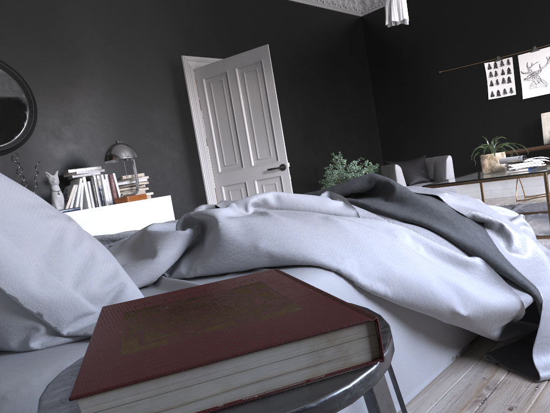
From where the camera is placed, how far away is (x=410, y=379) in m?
1.69

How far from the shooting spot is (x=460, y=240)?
5.79 feet

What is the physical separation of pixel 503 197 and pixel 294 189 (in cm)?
332

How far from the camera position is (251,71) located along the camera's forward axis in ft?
18.2

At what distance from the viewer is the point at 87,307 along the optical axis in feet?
3.48

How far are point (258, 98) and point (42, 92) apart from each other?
227 cm

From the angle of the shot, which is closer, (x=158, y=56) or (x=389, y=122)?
(x=158, y=56)

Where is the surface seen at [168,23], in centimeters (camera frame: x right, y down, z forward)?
(-127, -230, 568)

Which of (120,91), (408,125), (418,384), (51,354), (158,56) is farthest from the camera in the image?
(408,125)

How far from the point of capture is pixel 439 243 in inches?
69.4

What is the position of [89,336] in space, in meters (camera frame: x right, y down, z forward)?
(-0.40, 0.26, 1.04)

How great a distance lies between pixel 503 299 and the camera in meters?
1.64

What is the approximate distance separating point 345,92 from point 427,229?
6.73 meters

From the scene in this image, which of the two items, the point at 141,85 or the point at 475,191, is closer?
the point at 141,85

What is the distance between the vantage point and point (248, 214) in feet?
5.64

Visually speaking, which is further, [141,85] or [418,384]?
[141,85]

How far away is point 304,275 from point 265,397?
98 centimetres

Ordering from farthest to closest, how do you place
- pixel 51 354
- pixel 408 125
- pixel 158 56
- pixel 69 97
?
pixel 408 125 > pixel 158 56 > pixel 69 97 > pixel 51 354

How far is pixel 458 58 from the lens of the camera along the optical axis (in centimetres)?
761

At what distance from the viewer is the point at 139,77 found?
5359 millimetres

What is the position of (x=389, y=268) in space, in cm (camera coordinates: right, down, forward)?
(37, 17, 153)

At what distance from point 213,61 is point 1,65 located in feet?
8.35

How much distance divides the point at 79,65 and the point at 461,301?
4576mm
